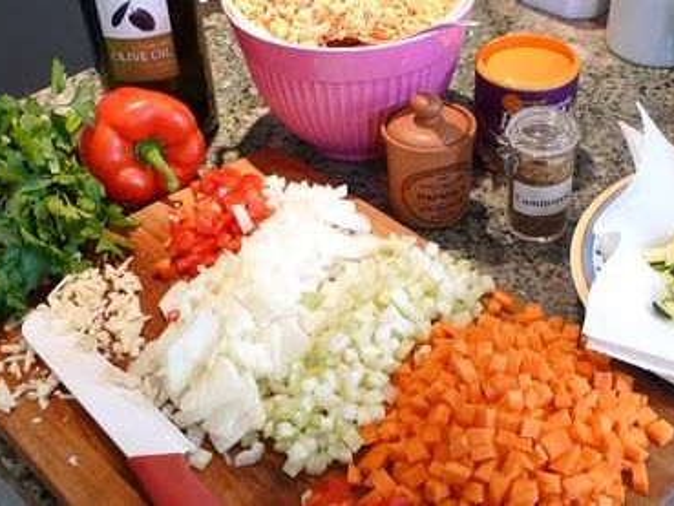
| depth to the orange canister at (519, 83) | 0.889 m |
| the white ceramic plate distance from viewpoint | 0.816 m |
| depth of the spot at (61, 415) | 0.775 m |
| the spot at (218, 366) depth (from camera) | 0.751 m |
